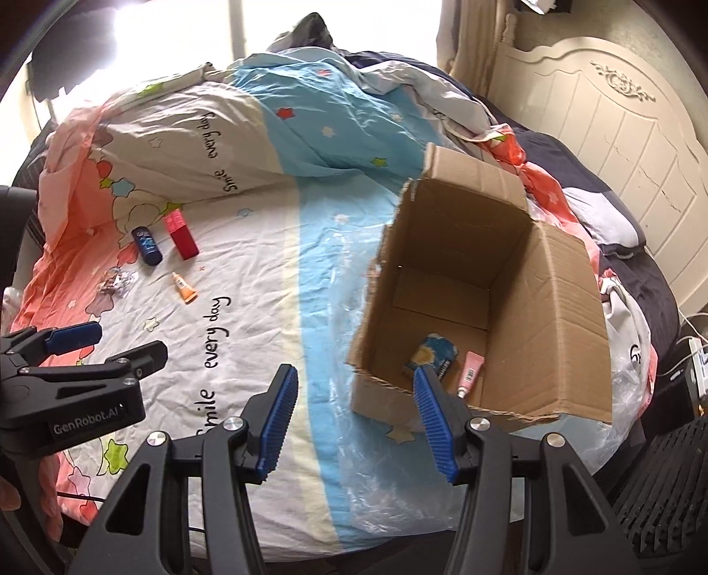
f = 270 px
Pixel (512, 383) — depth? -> It's roughly 0.239 m from the lens.
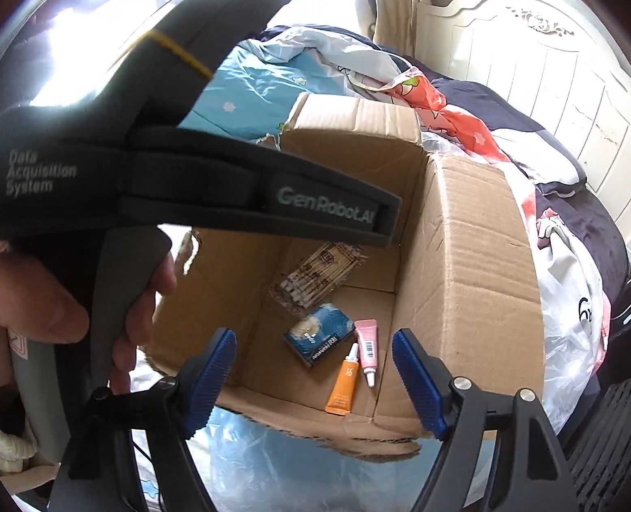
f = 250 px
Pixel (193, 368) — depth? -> It's roughly 0.082 m from the lens.
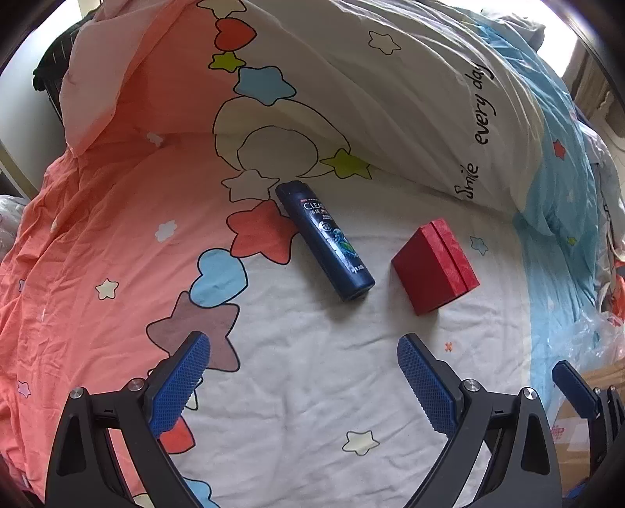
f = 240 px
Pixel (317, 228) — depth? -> It's roughly 0.220 m from the lens.
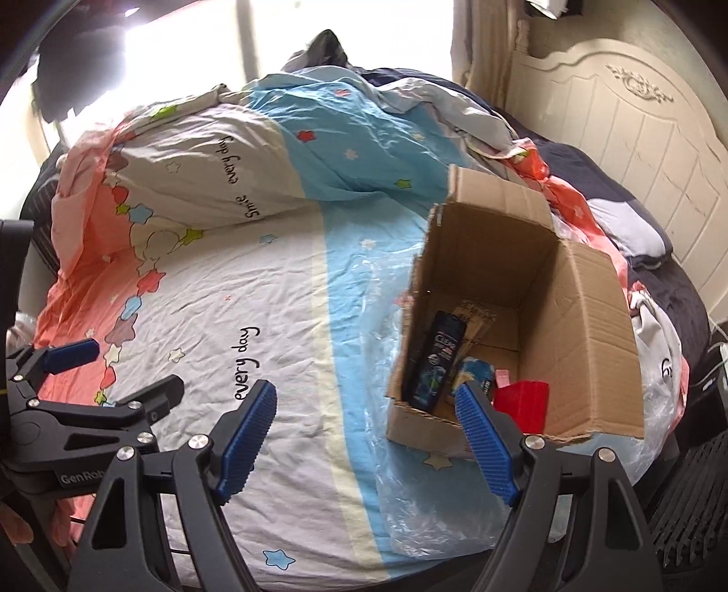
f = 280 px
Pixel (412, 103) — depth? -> It's roughly 0.514 m from the lens.
